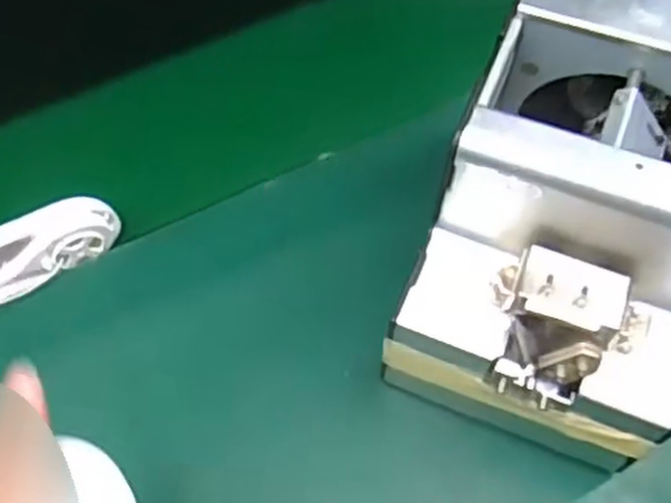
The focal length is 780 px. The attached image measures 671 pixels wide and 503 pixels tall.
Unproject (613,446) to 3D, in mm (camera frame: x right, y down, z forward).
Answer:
(127, 90, 373)

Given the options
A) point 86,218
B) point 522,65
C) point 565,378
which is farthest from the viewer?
point 86,218

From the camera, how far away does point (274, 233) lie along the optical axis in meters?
0.466

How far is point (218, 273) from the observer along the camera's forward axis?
0.460m

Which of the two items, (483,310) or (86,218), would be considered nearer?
(483,310)

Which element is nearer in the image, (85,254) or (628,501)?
(628,501)

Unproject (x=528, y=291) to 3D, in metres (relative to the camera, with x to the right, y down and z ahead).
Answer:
(0.082, 0.017, 0.342)

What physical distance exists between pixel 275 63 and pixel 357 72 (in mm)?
57

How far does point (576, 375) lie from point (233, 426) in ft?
0.656

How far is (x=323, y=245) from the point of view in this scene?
46.3 cm

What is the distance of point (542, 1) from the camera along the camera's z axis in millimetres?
362

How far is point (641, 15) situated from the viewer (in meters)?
0.363

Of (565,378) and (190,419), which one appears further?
(190,419)

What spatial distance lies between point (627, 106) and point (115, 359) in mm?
298

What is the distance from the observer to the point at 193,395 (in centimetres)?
45.1

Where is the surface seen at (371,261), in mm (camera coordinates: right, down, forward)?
(20, 6, 456)

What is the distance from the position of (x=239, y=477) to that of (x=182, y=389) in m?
0.060

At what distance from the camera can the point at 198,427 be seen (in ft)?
1.473

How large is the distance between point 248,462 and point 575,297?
0.211m

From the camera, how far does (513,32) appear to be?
365mm

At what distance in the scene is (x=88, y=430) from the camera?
0.434 m

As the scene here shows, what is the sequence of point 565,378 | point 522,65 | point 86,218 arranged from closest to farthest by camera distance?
point 565,378 < point 522,65 < point 86,218

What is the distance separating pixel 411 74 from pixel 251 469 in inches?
10.43
